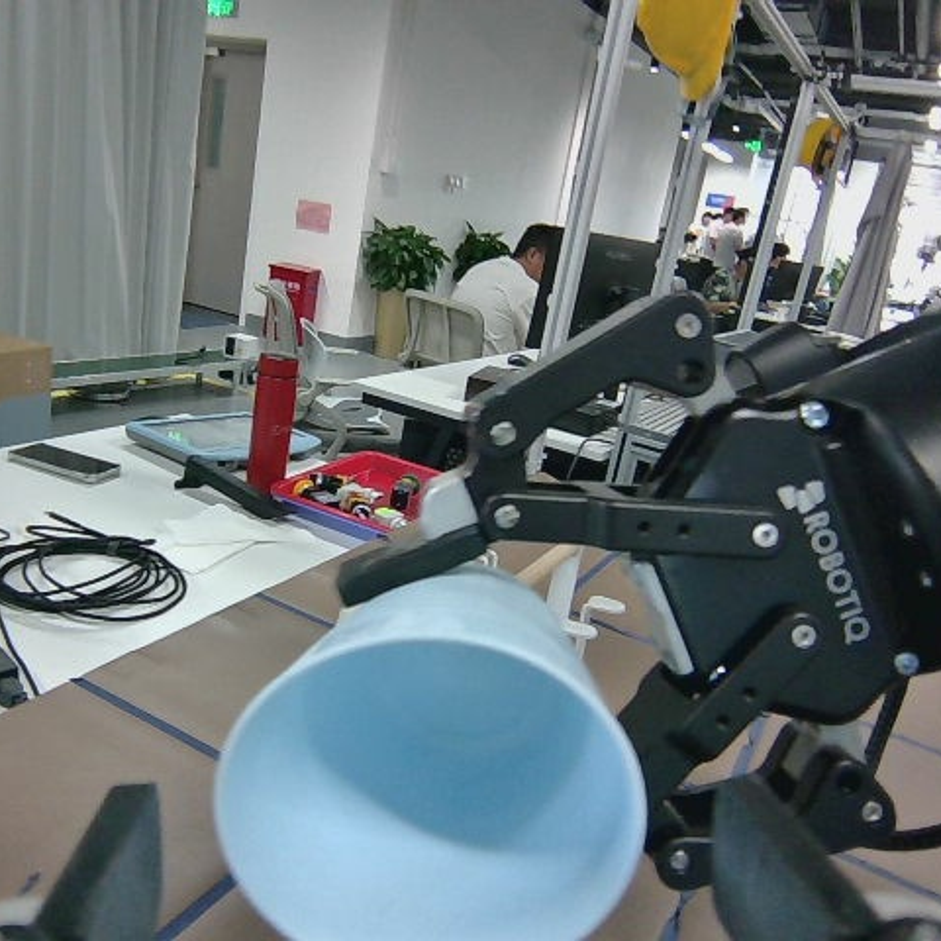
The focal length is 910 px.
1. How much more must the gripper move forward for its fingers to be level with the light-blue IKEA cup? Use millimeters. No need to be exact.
80 millimeters
